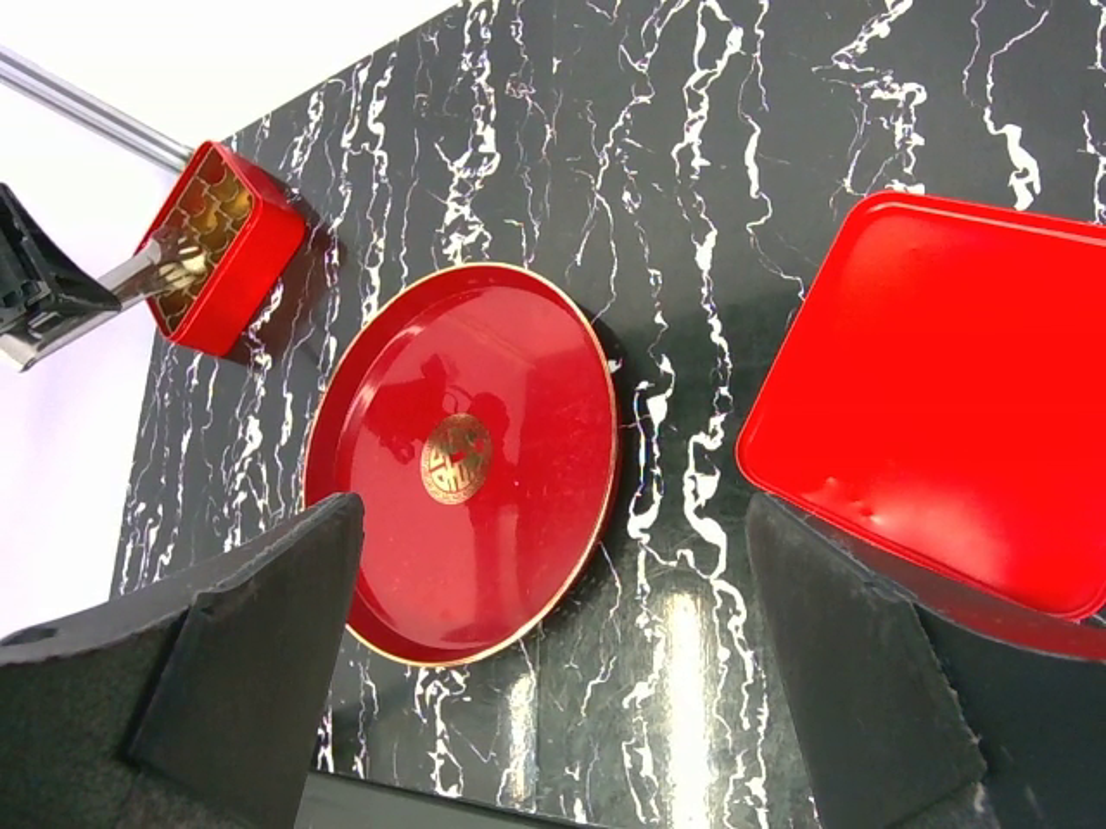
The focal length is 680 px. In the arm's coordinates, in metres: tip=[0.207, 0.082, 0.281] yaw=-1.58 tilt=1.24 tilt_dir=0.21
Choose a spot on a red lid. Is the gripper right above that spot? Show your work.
Red lid: pixel (927, 415)
Going straight down, the gripper lands at: (825, 582)
Gap right in the picture ≈ 0.062 m
Gap up in the picture ≈ 0.084 m
Picture right, in the arm's axes = (cos(yaw), sin(yaw)) = (cos(-1.58), sin(-1.58)) = (-0.009, -1.000)
Picture up, in the arm's axes = (-sin(yaw), cos(yaw)) = (1.000, -0.009)
Move = gap right × picture right + gap up × picture up = 0.062 × (-0.009, -1.000) + 0.084 × (1.000, -0.009) = (0.083, -0.063) m
Goal = tip + move = (0.207, 0.082) + (0.083, -0.063) = (0.290, 0.019) m
Distance to move = √(0.083² + (-0.063)²) = 0.104 m
Lined up (within 0.02 m)? 0.104 ≥ 0.02, so no
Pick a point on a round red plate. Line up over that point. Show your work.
Round red plate: pixel (467, 418)
Going straight down, the gripper lands at: (825, 582)
Gap right in the picture ≈ -0.247 m
Gap up in the picture ≈ 0.137 m
Picture right, in the arm's axes = (cos(yaw), sin(yaw)) = (cos(-1.58), sin(-1.58)) = (-0.009, -1.000)
Picture up, in the arm's axes = (-sin(yaw), cos(yaw)) = (1.000, -0.009)
Move = gap right × picture right + gap up × picture up = -0.247 × (-0.009, -1.000) + 0.137 × (1.000, -0.009) = (0.139, 0.246) m
Goal = tip + move = (0.207, 0.082) + (0.139, 0.246) = (0.346, 0.328) m
Distance to move = √(0.139² + 0.246²) = 0.283 m
Lined up before moving (within 0.02 m)? 0.283 ≥ 0.02, so no
